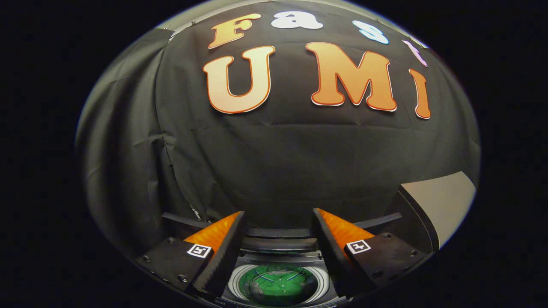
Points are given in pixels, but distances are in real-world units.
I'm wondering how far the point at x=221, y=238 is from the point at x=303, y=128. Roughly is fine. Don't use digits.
Forty-seven centimetres.

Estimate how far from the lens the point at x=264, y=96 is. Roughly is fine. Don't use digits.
Forty-five centimetres.

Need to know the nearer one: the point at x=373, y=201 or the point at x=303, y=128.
The point at x=303, y=128.

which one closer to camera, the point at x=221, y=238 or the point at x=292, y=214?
The point at x=221, y=238.

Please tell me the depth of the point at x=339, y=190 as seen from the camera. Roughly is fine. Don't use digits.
Fifty-six centimetres.

